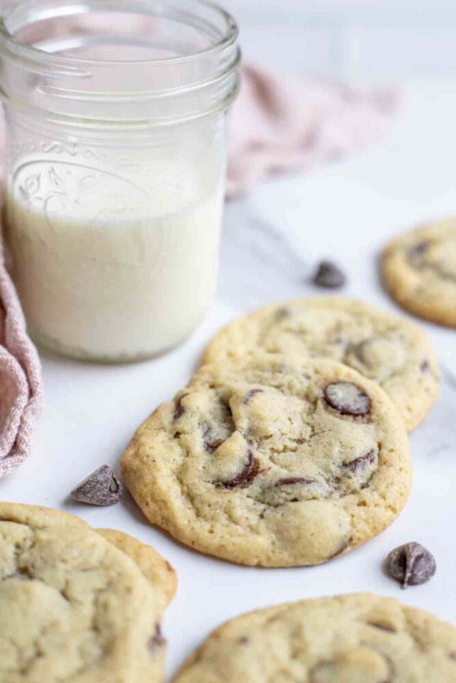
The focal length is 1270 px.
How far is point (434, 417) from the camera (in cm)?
35.1
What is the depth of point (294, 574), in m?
0.297
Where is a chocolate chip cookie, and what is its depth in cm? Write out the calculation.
Location: (271, 461)
Endpoints: (124, 467), (409, 455)
Span in the image = √((409 − 124)² + (467 − 455)²) = 285 px
True span ≈ 7.1 cm
Distance = focal length × true span ÷ span in the image = 1270 × 7.1 ÷ 285 = 31.6 cm
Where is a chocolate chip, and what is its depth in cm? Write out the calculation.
Location: (98, 488)
Endpoints: (71, 496), (119, 482)
Span in the image = √((119 − 71)² + (496 − 482)²) = 50 px
True span ≈ 1.2 cm
Distance = focal length × true span ÷ span in the image = 1270 × 1.2 ÷ 50 = 30.5 cm
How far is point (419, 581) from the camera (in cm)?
29.7
